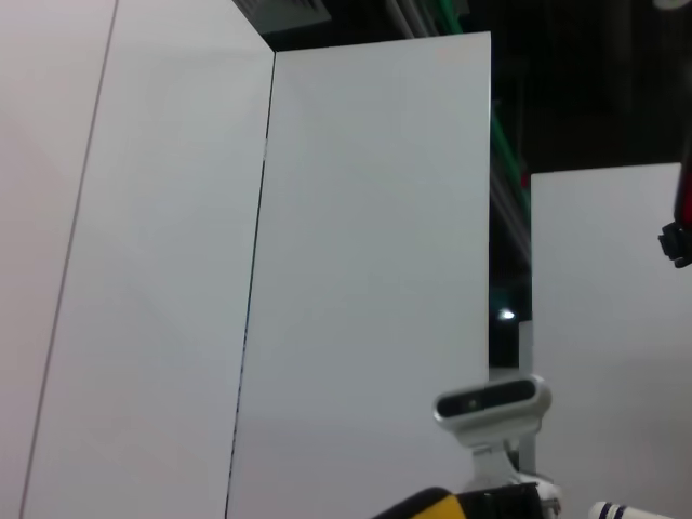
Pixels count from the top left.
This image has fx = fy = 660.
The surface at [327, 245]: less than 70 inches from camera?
Yep
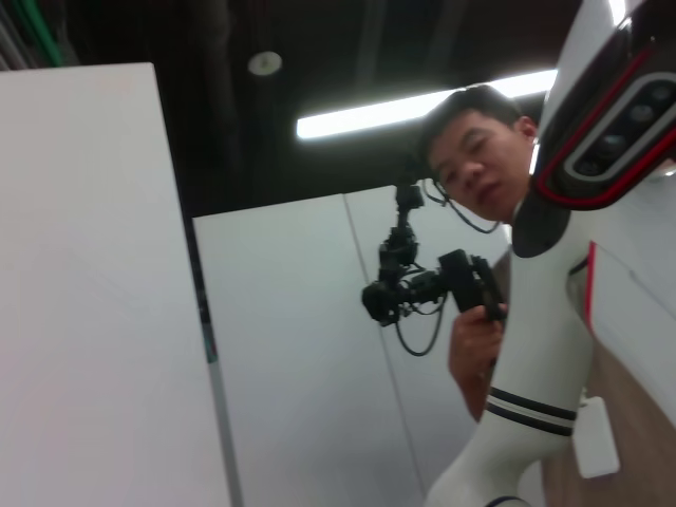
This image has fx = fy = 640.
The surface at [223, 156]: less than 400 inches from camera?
Yep
